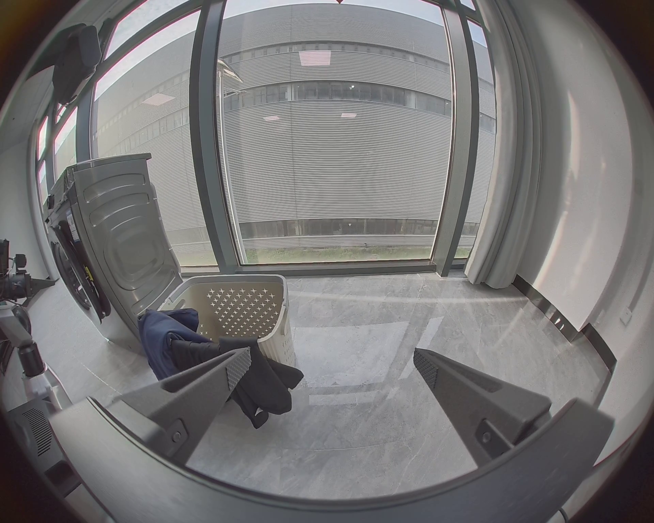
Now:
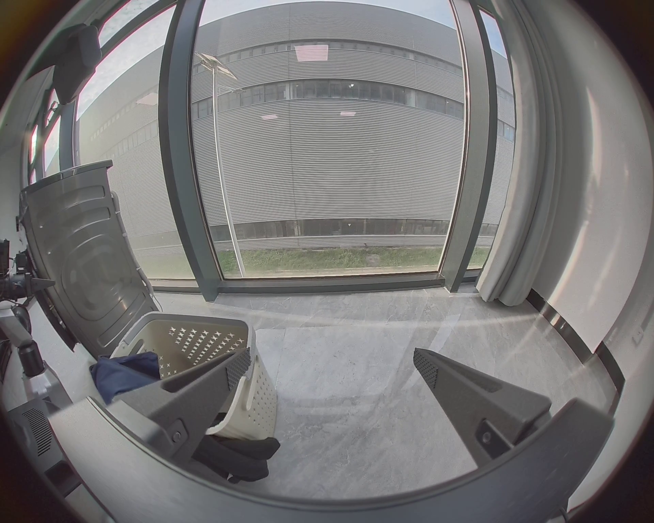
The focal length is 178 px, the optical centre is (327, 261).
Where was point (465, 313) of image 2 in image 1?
[454, 293]
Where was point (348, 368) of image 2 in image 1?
[353, 331]
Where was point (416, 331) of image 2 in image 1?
[410, 304]
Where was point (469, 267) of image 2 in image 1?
[456, 256]
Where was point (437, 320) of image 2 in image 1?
[429, 297]
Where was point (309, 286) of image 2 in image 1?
[318, 269]
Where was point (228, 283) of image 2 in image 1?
[244, 268]
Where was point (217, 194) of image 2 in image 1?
[239, 189]
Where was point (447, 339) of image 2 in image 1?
[437, 311]
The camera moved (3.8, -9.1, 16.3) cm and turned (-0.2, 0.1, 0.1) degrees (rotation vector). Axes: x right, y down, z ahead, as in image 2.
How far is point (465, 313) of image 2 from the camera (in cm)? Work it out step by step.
In image 1: (454, 293)
Lens distortion: too large to triangulate
Depth by eye ~ 81.6 cm
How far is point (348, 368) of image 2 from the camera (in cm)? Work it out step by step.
In image 1: (353, 331)
Lens distortion: too large to triangulate
Depth by eye ~ 61.0 cm
